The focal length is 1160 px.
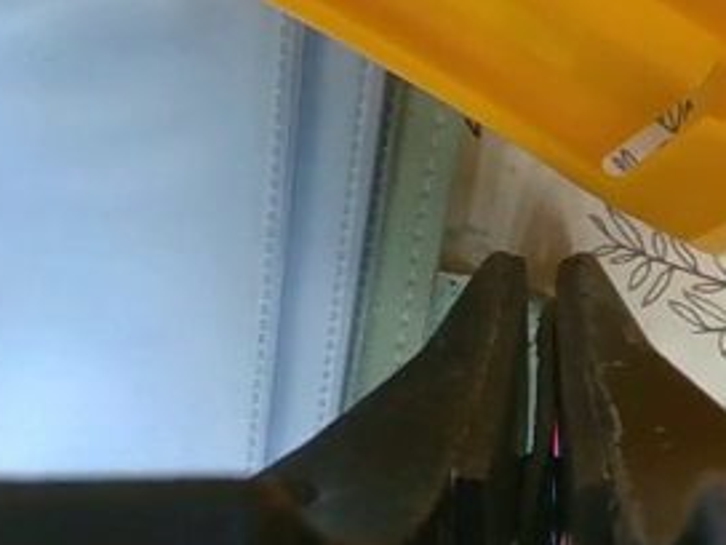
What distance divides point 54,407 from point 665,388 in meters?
0.093

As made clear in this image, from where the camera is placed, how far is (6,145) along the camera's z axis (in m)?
0.149

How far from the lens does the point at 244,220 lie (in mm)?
150

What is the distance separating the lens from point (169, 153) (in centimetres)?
14.8

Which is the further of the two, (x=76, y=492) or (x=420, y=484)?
(x=420, y=484)

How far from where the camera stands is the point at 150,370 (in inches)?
6.28

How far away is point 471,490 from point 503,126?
0.045m

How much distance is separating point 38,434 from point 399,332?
0.050m

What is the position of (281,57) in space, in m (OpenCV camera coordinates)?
(-0.010, -0.026, 0.142)

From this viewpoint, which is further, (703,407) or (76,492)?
(703,407)

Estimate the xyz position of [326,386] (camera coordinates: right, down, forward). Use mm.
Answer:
(-4, 15, 158)

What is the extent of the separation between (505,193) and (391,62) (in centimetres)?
4.3

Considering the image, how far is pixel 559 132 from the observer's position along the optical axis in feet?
0.363

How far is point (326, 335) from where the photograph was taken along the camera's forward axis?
0.156 metres

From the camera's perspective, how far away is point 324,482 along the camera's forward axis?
81mm

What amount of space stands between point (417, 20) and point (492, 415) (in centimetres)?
3.8

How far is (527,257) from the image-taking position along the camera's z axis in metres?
0.152

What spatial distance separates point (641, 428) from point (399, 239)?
6.6 cm

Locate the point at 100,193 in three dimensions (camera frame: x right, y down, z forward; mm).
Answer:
(-32, -10, 151)

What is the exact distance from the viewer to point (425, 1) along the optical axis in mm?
106
